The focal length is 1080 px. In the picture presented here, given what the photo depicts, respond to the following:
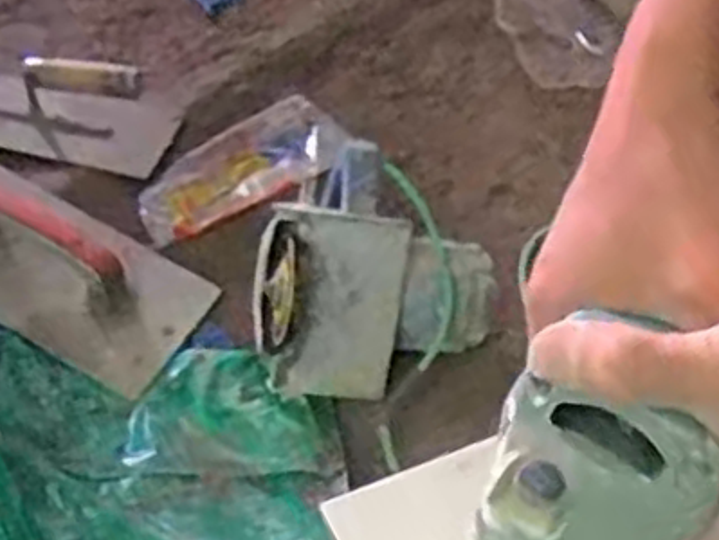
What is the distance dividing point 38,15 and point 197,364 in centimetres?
53.4

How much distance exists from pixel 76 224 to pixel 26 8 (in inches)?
15.90

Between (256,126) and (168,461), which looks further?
(256,126)

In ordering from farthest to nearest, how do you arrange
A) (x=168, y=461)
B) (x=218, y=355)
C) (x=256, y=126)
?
1. (x=256, y=126)
2. (x=218, y=355)
3. (x=168, y=461)

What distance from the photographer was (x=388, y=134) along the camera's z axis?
114.9cm

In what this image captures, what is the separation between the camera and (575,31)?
126.5 cm

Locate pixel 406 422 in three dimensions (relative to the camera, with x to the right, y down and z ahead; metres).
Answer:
(0.039, 0.127, 0.907)

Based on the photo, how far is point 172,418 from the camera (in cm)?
89.6

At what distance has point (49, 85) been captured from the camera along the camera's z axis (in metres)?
1.072

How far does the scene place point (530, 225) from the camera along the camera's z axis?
1.093m

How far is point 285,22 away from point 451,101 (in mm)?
215

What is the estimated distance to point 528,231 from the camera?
1.089 m

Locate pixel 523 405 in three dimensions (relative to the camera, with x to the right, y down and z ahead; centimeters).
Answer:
(5.3, 4.5, 35.9)

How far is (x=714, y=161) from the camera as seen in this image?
14.13 inches

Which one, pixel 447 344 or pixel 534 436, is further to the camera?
pixel 447 344

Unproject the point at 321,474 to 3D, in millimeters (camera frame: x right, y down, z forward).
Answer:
(-31, 166, 873)

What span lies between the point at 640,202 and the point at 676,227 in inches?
0.55

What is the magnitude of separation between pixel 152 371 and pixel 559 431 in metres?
0.633

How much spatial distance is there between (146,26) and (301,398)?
0.535m

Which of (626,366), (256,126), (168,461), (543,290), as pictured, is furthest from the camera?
(256,126)

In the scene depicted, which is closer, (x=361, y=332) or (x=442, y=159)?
(x=361, y=332)

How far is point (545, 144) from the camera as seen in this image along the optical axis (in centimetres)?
115.5

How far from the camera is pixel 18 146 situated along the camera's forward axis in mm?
1093
